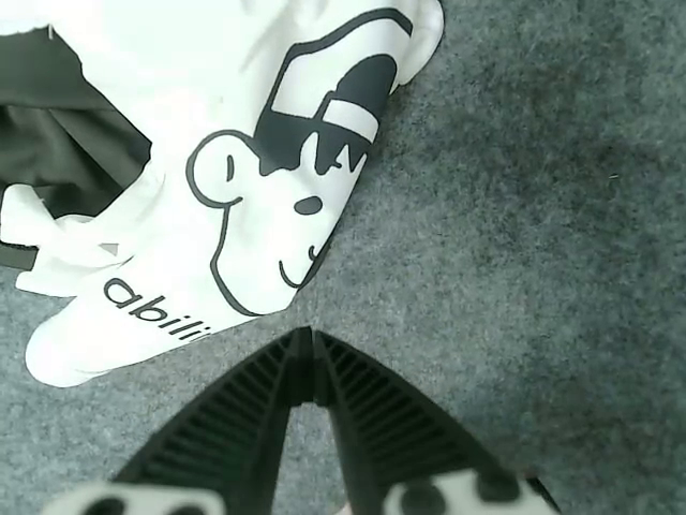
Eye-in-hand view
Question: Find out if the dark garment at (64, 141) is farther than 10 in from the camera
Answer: No

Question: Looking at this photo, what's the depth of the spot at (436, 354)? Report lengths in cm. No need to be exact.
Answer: 24 cm

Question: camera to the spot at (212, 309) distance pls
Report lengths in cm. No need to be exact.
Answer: 20 cm

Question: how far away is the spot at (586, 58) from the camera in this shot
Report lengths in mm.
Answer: 211 mm

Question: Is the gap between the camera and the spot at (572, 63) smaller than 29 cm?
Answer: Yes

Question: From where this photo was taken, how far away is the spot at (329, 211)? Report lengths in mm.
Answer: 186 mm

